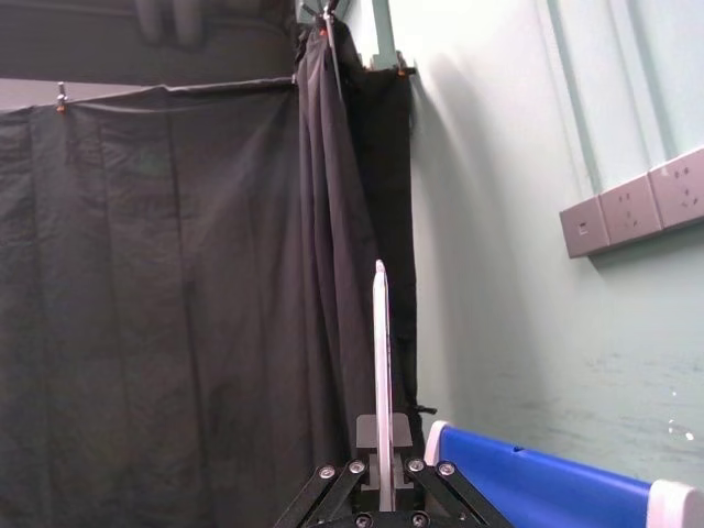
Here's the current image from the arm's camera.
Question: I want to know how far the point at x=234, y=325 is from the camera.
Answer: approximately 1.17 meters

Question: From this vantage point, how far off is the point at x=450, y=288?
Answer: approximately 1.21 meters

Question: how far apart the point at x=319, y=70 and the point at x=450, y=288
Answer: approximately 0.67 meters

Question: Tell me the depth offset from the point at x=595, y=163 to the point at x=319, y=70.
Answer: approximately 0.34 meters

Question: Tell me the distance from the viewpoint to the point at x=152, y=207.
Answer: approximately 1.20 meters

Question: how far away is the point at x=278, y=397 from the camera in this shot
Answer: approximately 1.13 meters

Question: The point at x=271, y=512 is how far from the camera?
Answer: approximately 1.09 meters

